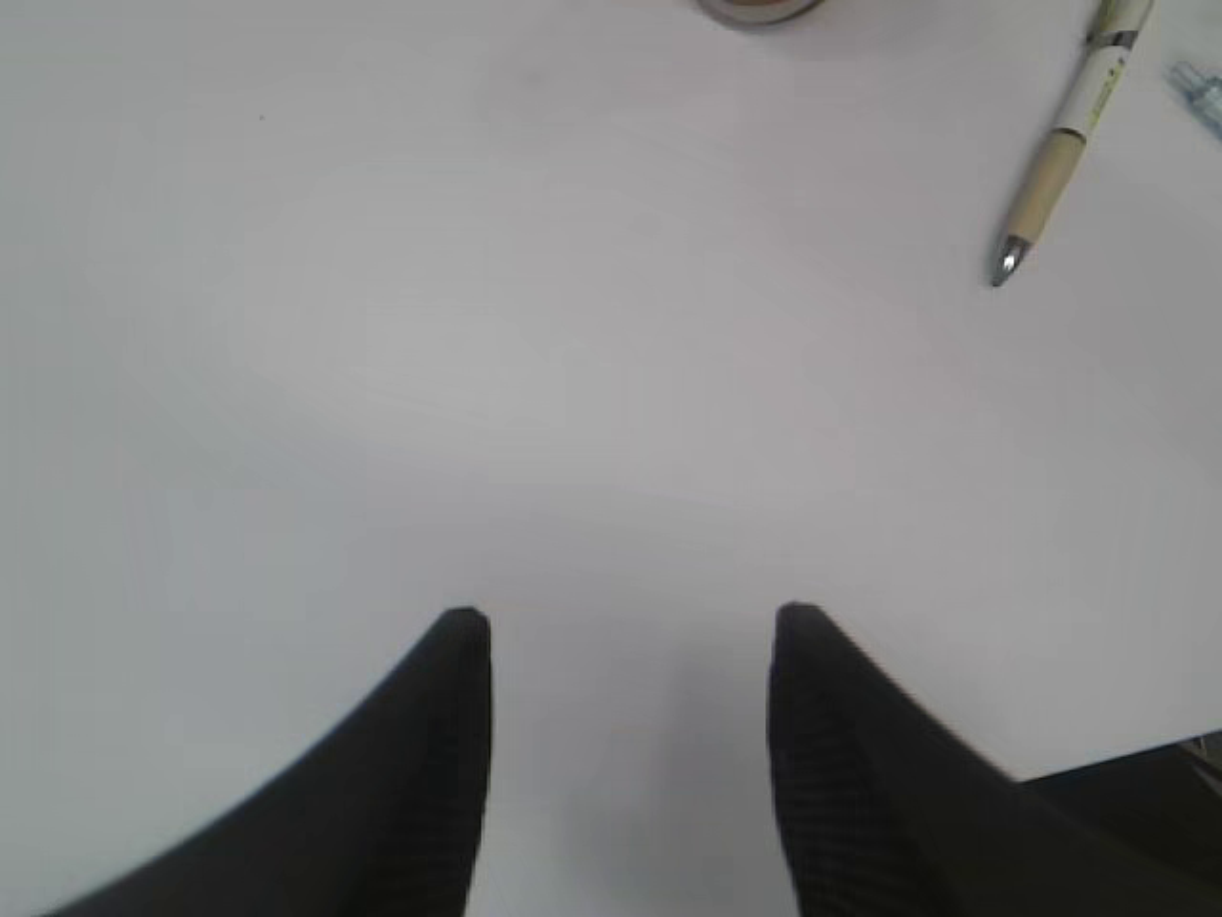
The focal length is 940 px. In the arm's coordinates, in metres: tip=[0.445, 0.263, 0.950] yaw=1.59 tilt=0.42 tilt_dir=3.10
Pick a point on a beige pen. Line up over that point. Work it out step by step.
Beige pen: at (1066, 134)
Spot straight below the gripper: (603, 555)
Error right in the image ~ 0.148 m
Error up in the image ~ 0.137 m
Image right, in the arm's axes = (cos(yaw), sin(yaw)) = (cos(1.59), sin(1.59)) = (-0.019, 1.000)
Image up, in the arm's axes = (-sin(yaw), cos(yaw)) = (-1.000, -0.019)
Move = error right * image right + error up * image up = 0.148 * (-0.019, 1.000) + 0.137 * (-1.000, -0.019) = (-0.140, 0.145) m
New position = tip + move = (0.445, 0.263) + (-0.140, 0.145) = (0.305, 0.408) m
Distance to move = sqrt((-0.140)**2 + 0.145**2) = 0.202 m
Already lined up (within 0.02 m)? 0.202 >= 0.02, so no
